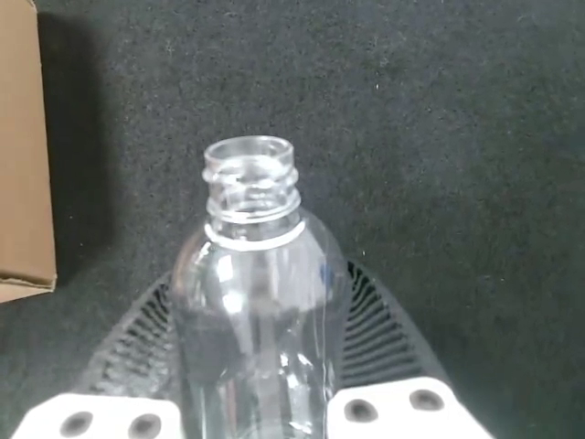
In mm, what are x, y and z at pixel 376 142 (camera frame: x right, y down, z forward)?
(40, -32, 182)

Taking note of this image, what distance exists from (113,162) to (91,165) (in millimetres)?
10

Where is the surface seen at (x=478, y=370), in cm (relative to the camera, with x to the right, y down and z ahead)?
(7.2, 5.8, 15.6)

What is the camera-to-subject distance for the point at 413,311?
0.163 m

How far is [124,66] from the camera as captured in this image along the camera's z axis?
0.202 metres

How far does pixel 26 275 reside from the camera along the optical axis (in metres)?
0.158

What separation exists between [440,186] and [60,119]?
0.176 m

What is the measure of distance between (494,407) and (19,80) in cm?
22.9

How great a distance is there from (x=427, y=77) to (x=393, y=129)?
3.0 centimetres

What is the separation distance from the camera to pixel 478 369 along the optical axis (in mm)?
156

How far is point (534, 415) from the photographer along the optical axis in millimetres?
151

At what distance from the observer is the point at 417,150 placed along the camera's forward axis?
0.592ft

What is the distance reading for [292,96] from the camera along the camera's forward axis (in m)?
0.191

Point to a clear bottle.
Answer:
(254, 275)

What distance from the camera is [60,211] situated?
0.607 ft
